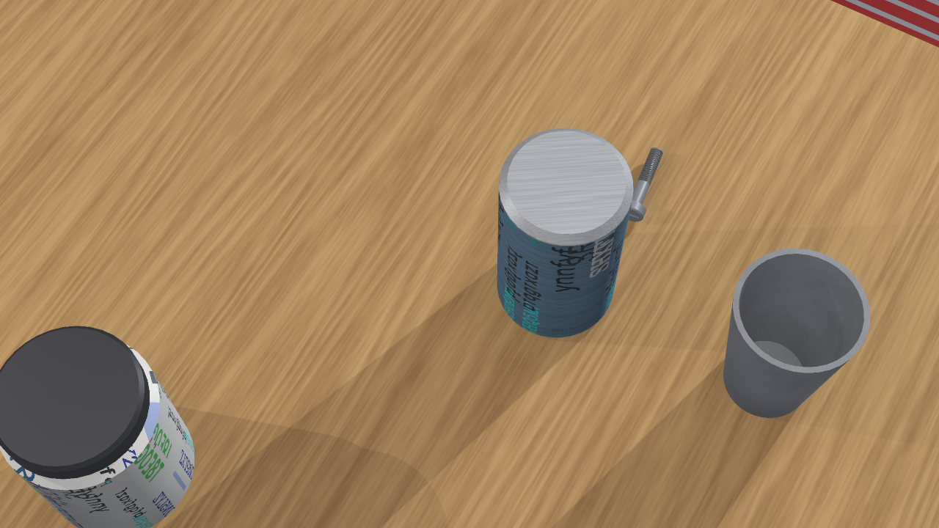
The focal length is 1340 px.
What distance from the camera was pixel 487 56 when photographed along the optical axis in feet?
2.73

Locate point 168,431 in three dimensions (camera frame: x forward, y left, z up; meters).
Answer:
(0.655, 0.147, -0.082)

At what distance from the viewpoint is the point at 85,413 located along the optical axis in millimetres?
615

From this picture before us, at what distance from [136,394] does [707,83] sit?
40.1cm

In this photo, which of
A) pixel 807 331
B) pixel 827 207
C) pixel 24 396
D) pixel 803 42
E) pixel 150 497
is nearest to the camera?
pixel 24 396

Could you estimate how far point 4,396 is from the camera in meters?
0.62

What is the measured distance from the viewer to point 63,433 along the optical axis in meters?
0.61

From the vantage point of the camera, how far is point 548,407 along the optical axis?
0.73 m

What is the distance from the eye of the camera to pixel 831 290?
67.9 centimetres

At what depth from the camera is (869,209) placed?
783 millimetres

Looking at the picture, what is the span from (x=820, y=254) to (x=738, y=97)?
0.18 m

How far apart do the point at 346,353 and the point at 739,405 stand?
21.7cm

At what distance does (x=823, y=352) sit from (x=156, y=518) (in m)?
0.36

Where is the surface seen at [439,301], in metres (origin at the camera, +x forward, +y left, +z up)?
(0.760, 0.017, -0.021)

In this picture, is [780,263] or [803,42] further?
[803,42]

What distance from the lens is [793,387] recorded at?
0.67 metres
